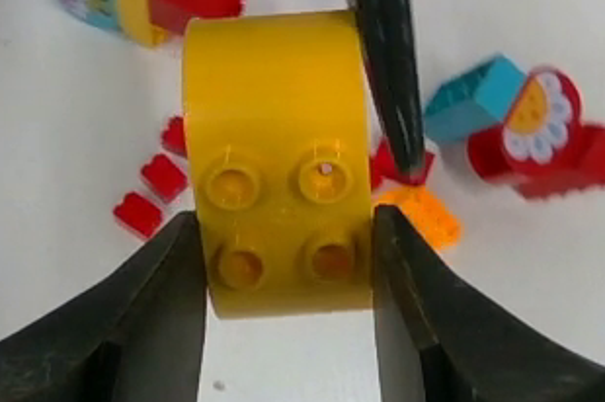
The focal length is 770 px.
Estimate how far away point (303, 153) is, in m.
0.134
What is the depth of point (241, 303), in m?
0.143
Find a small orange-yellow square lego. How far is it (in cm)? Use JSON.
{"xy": [418, 203], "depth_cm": 40.8}
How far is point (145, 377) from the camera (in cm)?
9.0
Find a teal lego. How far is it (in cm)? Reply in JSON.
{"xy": [469, 102], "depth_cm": 38.4}
